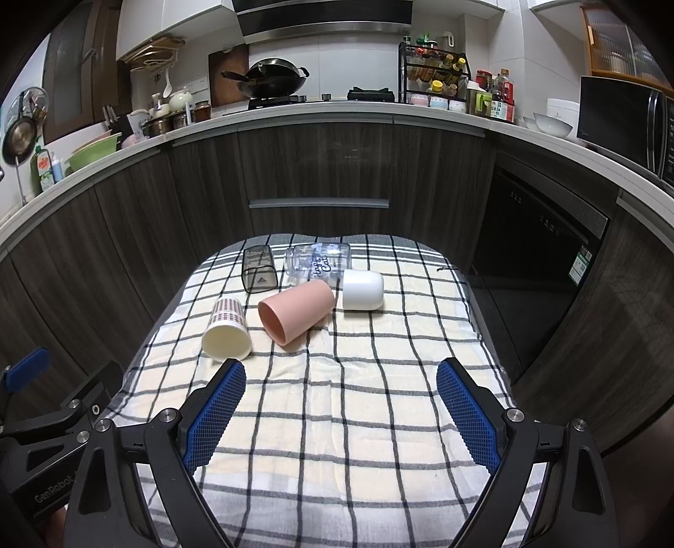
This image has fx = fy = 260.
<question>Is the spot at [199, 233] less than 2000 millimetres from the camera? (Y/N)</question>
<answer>Y</answer>
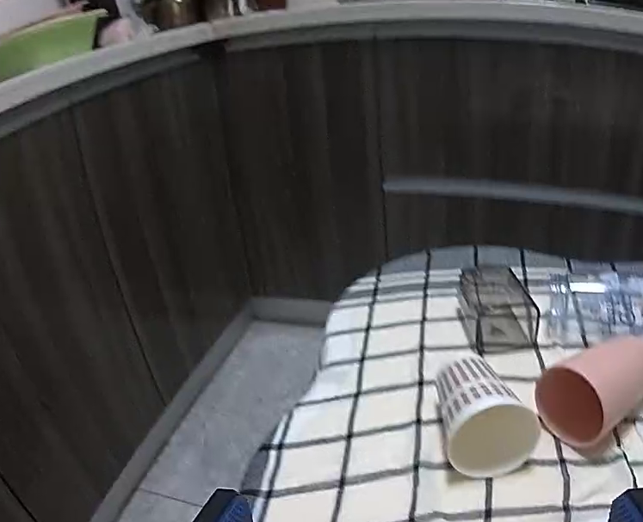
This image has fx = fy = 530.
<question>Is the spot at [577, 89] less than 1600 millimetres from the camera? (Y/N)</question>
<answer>Y</answer>
